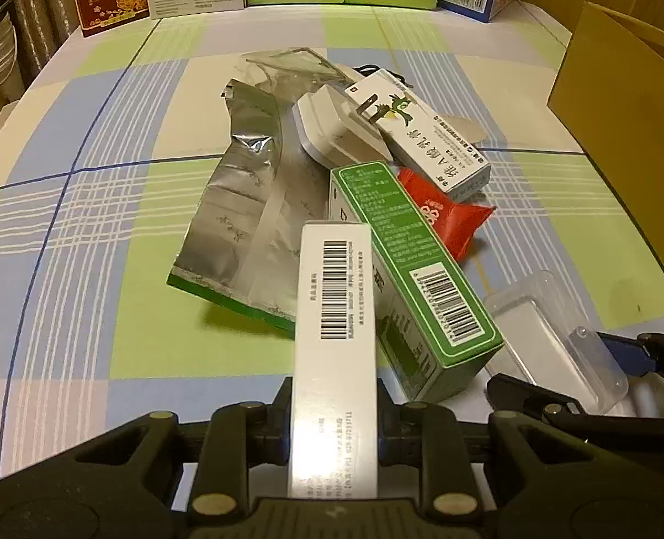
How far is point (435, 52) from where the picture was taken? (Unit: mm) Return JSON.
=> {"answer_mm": 413}
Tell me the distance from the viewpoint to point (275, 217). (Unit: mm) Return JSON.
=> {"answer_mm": 206}
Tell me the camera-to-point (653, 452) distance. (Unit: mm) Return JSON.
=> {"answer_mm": 95}
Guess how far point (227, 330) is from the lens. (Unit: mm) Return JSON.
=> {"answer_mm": 211}
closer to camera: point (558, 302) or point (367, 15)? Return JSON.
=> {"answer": "point (558, 302)"}
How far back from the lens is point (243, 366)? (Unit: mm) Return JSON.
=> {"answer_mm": 199}
